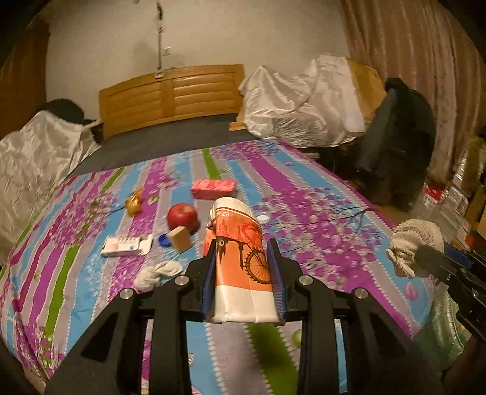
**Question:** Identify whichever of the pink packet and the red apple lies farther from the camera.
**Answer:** the pink packet

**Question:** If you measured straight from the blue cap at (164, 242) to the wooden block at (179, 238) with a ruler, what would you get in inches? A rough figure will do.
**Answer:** about 2 inches

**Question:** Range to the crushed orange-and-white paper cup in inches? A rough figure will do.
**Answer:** about 4 inches

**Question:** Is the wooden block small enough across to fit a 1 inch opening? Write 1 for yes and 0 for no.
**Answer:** 0

